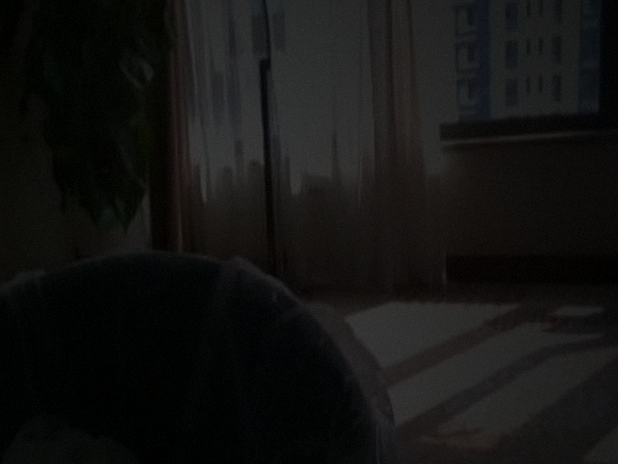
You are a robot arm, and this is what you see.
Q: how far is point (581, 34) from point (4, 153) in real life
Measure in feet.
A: 8.2 ft.
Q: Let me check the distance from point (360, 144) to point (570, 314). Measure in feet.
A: 3.5 ft.
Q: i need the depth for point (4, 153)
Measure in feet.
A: 8.5 ft.
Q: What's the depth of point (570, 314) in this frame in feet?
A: 6.8 ft.
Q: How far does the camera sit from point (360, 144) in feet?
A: 8.8 ft.
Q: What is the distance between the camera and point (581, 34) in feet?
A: 8.3 ft.
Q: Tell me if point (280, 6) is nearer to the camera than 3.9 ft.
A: No.
